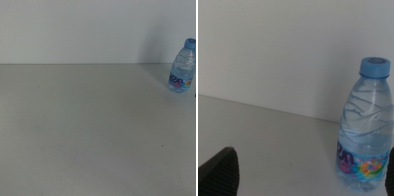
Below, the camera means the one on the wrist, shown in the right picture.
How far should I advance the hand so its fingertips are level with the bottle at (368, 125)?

16 cm

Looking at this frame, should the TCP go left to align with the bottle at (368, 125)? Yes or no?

no

